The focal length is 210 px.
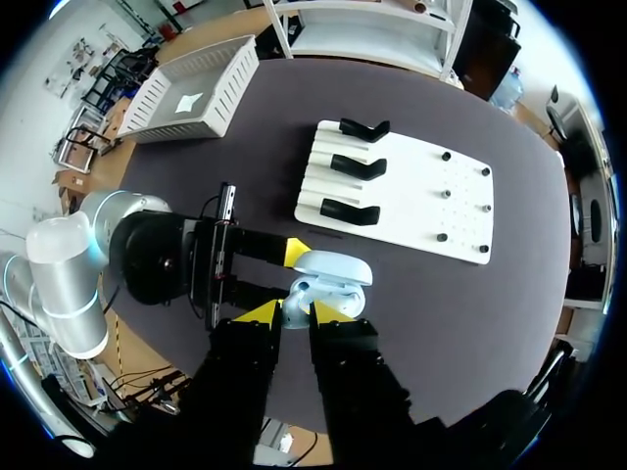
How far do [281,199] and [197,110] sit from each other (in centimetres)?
30.5

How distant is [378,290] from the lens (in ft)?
0.798

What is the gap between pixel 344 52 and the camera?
3.381 ft

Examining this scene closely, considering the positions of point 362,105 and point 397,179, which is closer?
point 397,179

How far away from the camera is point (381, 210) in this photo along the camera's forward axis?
0.249 meters

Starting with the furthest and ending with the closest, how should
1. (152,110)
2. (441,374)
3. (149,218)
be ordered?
(152,110) > (441,374) > (149,218)

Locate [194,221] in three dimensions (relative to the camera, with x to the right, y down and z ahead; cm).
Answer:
(-9.0, -0.5, 15.9)

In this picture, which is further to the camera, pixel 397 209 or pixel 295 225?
pixel 295 225

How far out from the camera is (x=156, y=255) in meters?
0.117

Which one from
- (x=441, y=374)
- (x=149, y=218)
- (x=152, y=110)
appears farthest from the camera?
(x=152, y=110)

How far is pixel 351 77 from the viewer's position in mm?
299

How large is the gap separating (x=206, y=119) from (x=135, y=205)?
175 mm

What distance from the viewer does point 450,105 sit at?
25.4 centimetres

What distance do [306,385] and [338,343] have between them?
25.1 cm

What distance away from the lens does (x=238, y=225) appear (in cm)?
29.4

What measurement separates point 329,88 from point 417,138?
173 mm

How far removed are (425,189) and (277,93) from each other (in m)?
0.299

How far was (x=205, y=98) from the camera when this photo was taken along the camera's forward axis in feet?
1.186

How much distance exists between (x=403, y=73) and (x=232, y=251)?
42.3 cm

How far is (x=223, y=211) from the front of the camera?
0.165 meters

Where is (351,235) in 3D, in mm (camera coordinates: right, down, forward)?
(64, 9, 261)

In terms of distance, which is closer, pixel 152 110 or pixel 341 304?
pixel 341 304

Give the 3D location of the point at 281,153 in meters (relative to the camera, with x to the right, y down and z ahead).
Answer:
(-0.029, -0.113, 0.298)
